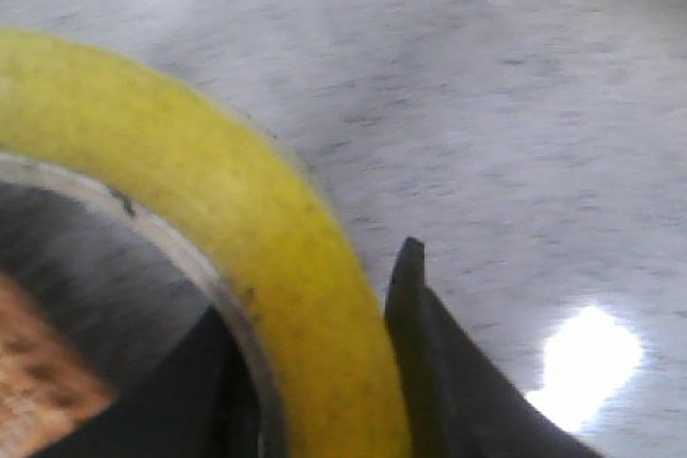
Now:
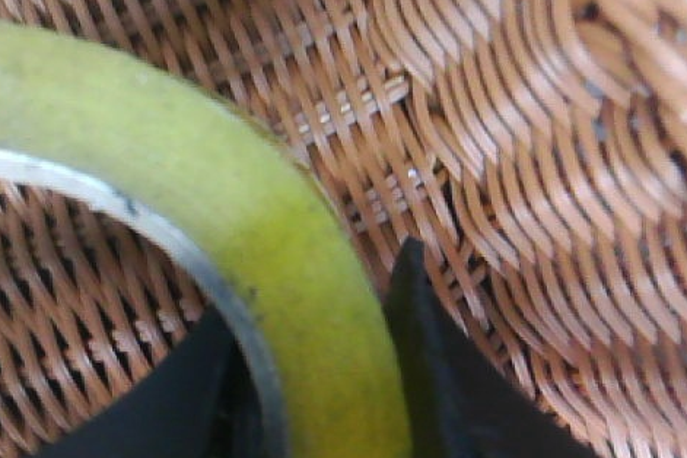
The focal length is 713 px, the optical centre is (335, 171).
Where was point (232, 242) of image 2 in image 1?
moved
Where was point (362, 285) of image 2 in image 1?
moved
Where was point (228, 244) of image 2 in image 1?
moved
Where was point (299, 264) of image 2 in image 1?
moved
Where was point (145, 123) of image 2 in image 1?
moved
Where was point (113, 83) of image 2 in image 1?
moved
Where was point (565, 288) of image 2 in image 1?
hidden
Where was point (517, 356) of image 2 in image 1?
out of view
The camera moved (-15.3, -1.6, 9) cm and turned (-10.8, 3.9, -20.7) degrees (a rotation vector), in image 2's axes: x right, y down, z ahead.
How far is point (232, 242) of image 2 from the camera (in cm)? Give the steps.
Same point in image 1: it moved, so can't triangulate
Estimated depth ~ 9.2 cm
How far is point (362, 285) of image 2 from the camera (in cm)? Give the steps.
Same point in image 1: it moved, so can't triangulate
Estimated depth ~ 9.8 cm
